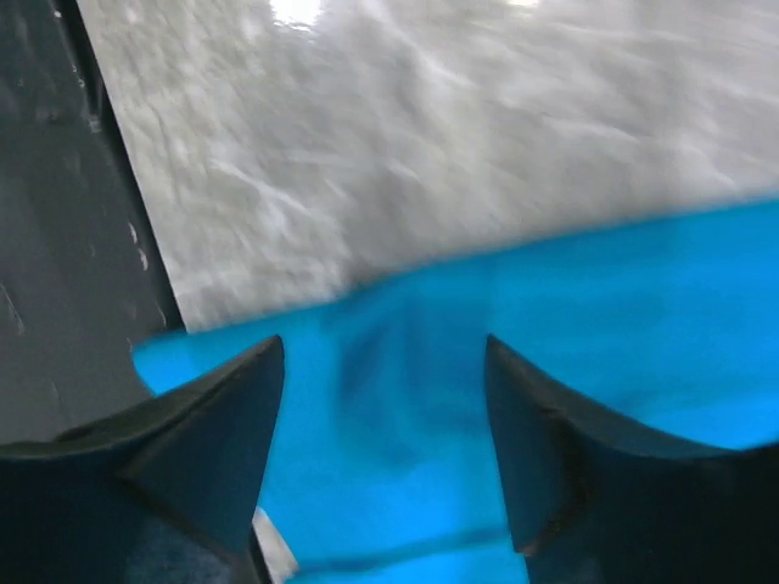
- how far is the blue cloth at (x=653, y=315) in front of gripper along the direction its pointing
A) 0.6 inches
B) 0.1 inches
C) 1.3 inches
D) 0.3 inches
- C
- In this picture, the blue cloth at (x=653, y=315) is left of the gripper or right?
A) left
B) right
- B
